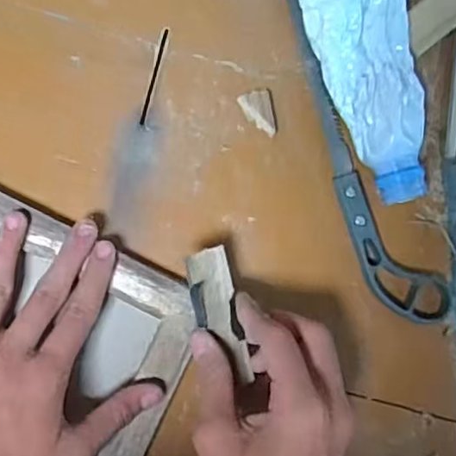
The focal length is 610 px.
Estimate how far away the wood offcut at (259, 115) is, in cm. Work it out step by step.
Endpoints: (261, 88), (269, 137)
True size ≈ 3.3 cm
Size in pixels = √((269 − 261)² + (137 − 88)²) = 50 px
Distance from the camera = focal length × true size / size in pixels = 610 × 3.3 / 50 = 40.3 cm
